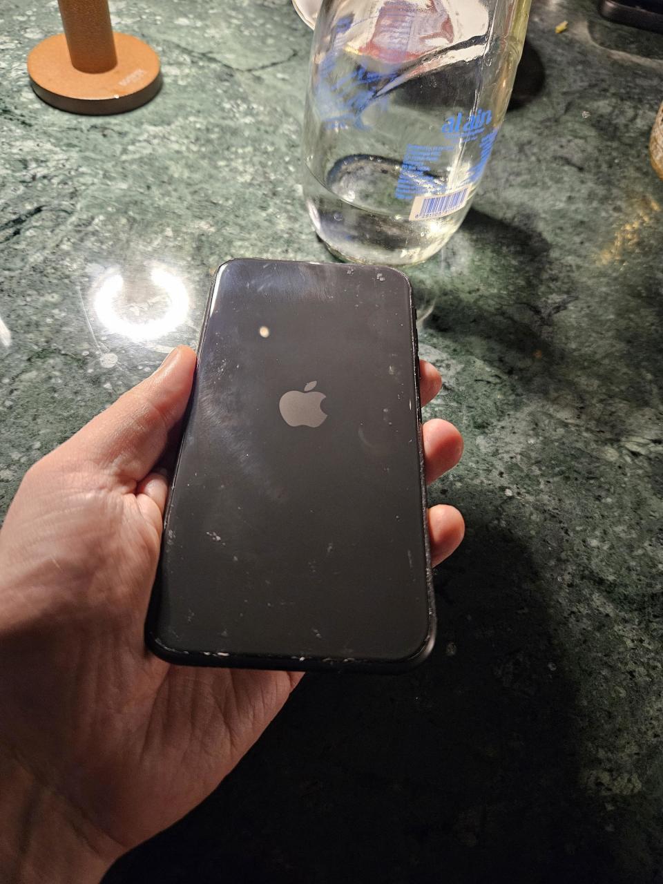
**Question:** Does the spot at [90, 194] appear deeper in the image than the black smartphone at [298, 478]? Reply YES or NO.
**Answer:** YES

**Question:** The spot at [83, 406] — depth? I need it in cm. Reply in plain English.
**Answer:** Looks like 36.5 centimetres.

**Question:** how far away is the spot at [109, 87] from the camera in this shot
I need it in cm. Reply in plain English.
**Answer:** It's about 45.9 centimetres away.

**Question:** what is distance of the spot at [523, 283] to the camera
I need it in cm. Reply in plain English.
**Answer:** Its depth is about 42.6 centimetres.

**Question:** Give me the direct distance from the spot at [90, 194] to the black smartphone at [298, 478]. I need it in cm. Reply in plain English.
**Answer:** 19.8 centimetres

